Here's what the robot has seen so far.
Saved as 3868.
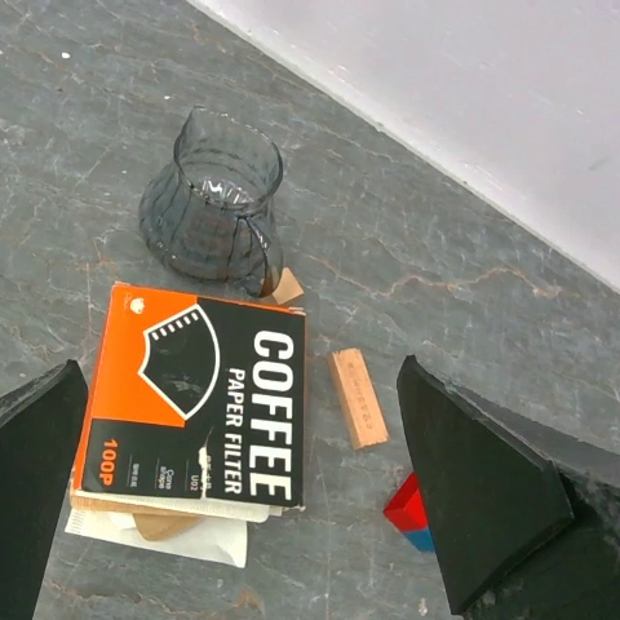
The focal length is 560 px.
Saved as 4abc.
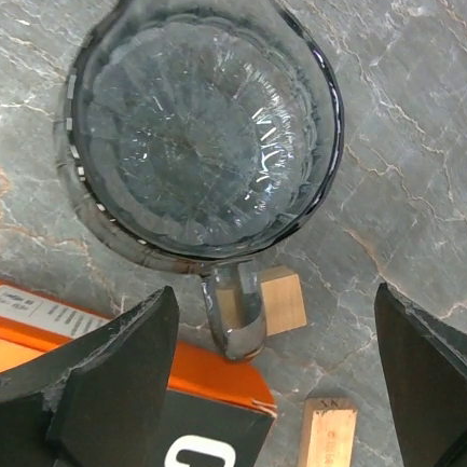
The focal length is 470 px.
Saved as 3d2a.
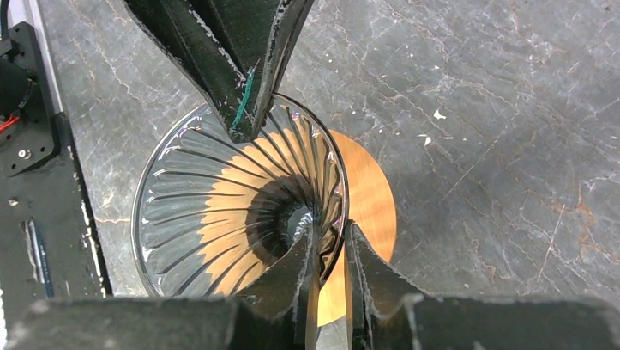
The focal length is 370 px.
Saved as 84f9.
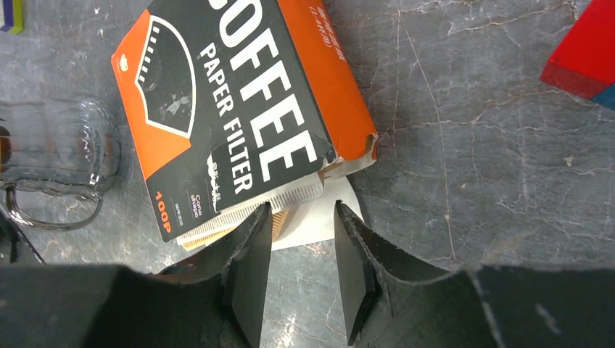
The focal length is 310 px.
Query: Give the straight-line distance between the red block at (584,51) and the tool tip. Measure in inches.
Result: 4.6 inches
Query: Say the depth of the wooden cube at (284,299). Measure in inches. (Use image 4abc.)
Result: 8.4 inches
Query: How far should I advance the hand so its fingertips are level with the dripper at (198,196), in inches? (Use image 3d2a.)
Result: 1.6 inches
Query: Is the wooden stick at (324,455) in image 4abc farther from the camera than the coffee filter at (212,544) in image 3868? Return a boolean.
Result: false
